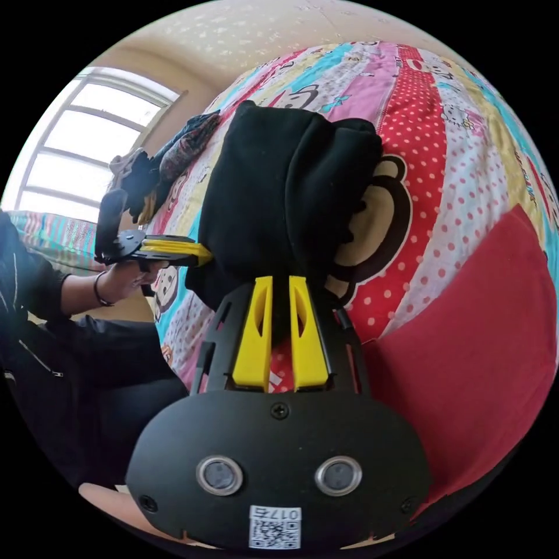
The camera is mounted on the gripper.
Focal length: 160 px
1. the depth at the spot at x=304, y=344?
Maybe 7.3 centimeters.
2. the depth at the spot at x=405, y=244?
Maybe 12.8 centimeters.
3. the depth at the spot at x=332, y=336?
Maybe 7.6 centimeters.
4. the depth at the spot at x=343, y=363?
Maybe 6.4 centimeters.
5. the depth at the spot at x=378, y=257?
Maybe 14.3 centimeters.
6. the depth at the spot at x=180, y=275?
Maybe 33.8 centimeters.
